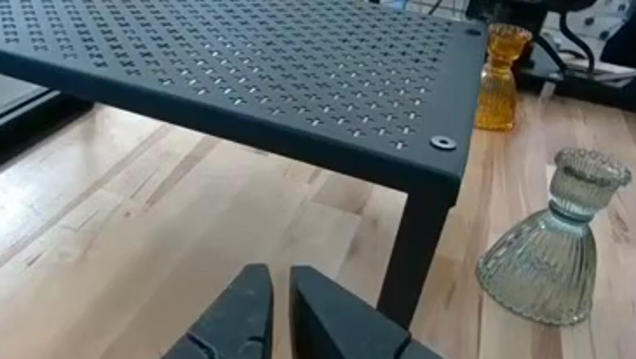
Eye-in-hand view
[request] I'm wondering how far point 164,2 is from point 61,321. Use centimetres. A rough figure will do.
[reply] Approximately 19 cm.
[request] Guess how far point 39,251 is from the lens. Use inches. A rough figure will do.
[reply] About 13 in from the camera.
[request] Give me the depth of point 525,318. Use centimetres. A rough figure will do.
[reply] I'd estimate 35 cm.
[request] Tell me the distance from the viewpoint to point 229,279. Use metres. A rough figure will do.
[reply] Its depth is about 0.33 m.
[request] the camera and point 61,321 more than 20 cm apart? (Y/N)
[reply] Y
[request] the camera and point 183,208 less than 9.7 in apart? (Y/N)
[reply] N
